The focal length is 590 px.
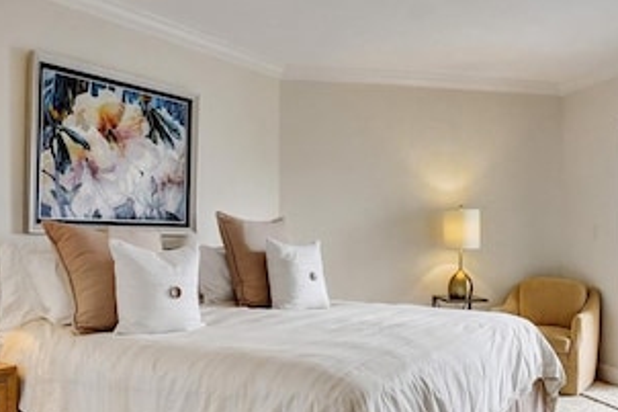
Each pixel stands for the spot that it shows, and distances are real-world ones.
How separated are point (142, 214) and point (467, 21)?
232 centimetres

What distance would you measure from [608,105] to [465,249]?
1580 mm

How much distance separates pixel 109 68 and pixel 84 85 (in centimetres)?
21

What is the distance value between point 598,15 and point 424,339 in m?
2.41

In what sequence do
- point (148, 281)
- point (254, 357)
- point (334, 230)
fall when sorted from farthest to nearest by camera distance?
point (334, 230) > point (148, 281) > point (254, 357)

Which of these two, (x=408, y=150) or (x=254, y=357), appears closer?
(x=254, y=357)

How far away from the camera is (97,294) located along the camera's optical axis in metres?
2.65

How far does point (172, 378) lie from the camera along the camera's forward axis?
2163 mm

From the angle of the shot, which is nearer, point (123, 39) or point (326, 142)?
point (123, 39)

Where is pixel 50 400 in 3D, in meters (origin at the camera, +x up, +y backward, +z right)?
(-0.82, -2.50, -1.08)

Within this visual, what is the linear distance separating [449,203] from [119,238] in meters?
2.90

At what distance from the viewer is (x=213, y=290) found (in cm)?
352

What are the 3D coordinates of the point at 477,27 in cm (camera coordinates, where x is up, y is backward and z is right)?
(113, -382, 108)

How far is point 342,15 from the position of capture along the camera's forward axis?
12.1ft

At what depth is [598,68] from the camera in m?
4.62

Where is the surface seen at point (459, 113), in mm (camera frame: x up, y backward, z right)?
(765, -5012, 1275)

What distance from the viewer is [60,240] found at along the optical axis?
9.04ft

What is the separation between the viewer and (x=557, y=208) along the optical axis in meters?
5.07

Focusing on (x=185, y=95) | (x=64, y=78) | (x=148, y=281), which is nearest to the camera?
(x=148, y=281)

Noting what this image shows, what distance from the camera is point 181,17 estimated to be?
3757mm

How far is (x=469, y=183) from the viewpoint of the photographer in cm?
500

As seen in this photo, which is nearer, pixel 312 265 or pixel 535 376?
pixel 535 376

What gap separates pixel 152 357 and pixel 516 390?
5.50ft
